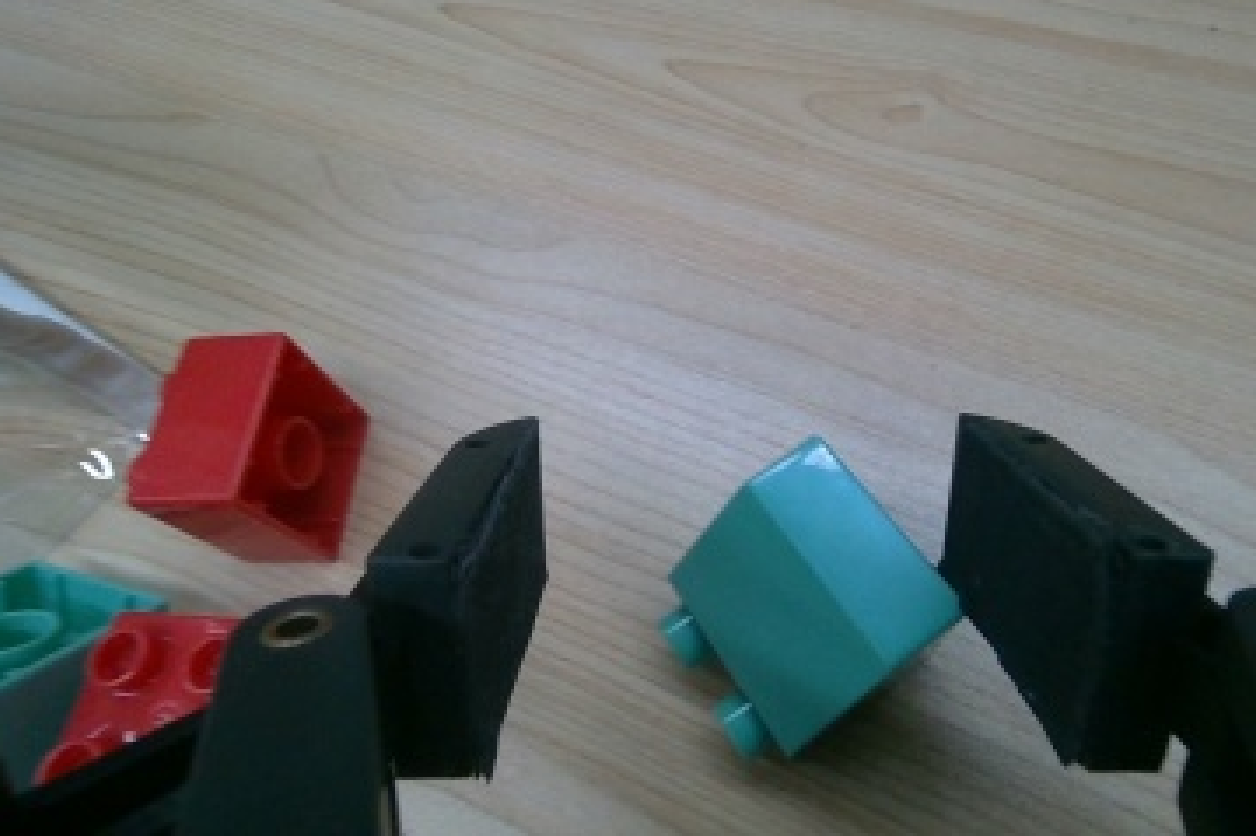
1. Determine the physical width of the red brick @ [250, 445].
3.5 cm
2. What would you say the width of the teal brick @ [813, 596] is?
3.3 cm
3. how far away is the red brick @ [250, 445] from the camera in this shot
12.1 cm
